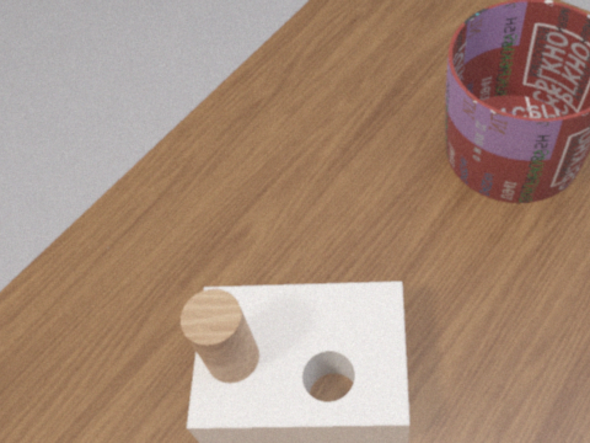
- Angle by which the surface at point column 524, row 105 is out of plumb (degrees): 90
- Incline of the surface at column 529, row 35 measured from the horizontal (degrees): 89
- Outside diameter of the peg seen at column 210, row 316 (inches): 1
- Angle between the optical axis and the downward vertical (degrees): 34
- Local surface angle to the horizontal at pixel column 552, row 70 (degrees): 87
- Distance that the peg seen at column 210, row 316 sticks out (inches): 2
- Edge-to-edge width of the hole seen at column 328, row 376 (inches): 1
